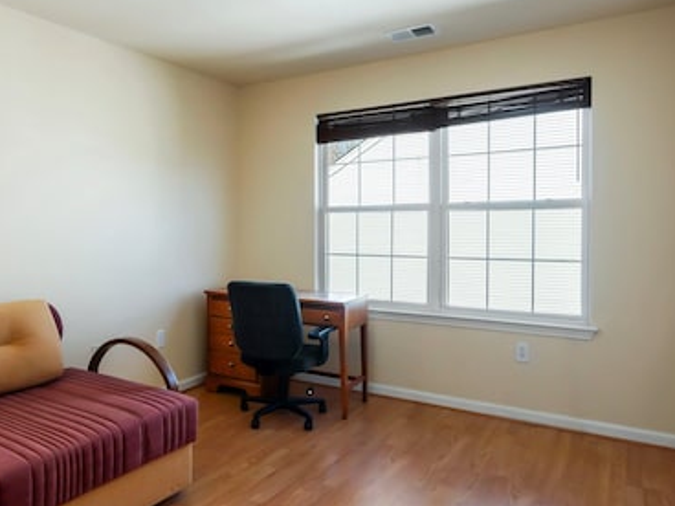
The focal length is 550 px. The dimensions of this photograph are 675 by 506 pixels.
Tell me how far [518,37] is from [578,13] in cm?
39

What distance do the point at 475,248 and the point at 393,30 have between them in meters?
1.54

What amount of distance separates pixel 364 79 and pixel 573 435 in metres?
2.70

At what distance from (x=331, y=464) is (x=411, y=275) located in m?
1.60

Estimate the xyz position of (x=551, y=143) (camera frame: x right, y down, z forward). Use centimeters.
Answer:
(130, -69, 370)

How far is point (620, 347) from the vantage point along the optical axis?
356cm

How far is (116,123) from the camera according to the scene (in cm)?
348

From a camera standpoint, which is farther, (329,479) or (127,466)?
(329,479)

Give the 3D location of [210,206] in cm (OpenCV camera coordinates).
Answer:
(-104, -38, 436)

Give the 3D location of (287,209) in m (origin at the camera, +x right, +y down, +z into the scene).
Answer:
(-0.43, -0.35, 4.50)

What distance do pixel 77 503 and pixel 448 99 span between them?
3246mm

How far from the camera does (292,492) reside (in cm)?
269

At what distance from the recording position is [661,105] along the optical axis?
3.40 m

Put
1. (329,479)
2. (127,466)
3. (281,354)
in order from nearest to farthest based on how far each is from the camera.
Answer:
(127,466) < (329,479) < (281,354)

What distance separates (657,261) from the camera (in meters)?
3.46

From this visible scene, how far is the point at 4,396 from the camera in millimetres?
2394

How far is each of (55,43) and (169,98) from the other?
100 centimetres

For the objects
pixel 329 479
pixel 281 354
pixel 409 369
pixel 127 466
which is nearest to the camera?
pixel 127 466

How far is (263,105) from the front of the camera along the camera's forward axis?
457cm

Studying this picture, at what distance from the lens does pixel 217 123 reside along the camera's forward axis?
443 centimetres

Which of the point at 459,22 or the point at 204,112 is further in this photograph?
the point at 204,112

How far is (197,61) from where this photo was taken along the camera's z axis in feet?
12.8

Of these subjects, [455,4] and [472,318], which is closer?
[455,4]
